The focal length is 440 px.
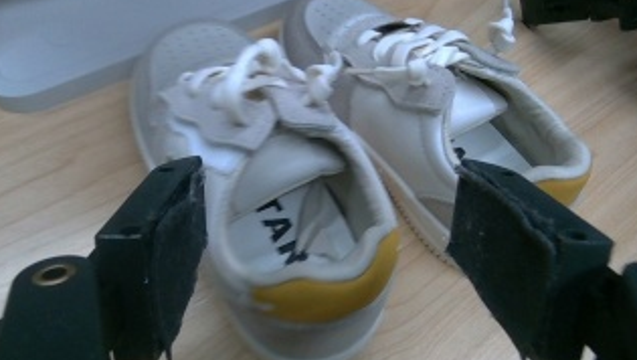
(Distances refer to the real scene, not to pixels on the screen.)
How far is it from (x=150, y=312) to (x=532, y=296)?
0.064 meters

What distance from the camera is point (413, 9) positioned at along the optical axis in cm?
28.3

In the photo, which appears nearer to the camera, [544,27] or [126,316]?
[126,316]

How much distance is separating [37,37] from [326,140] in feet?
0.554

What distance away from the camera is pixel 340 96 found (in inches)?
7.47

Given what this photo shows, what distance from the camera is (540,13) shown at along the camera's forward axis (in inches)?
10.81

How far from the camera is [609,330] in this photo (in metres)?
0.069

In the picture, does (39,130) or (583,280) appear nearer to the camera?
(583,280)

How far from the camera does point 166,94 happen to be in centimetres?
15.9

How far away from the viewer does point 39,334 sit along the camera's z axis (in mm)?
54

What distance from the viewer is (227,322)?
0.173m

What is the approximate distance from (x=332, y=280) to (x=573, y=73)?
9.50 inches

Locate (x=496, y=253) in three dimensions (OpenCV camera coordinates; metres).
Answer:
(0.034, 0.014, 0.087)

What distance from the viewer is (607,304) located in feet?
0.231

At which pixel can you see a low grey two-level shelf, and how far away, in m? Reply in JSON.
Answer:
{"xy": [130, 13], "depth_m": 0.229}

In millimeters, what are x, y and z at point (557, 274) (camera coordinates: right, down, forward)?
(37, 15, 72)

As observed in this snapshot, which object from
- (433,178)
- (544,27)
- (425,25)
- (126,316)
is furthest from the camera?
(544,27)

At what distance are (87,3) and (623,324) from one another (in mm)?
261
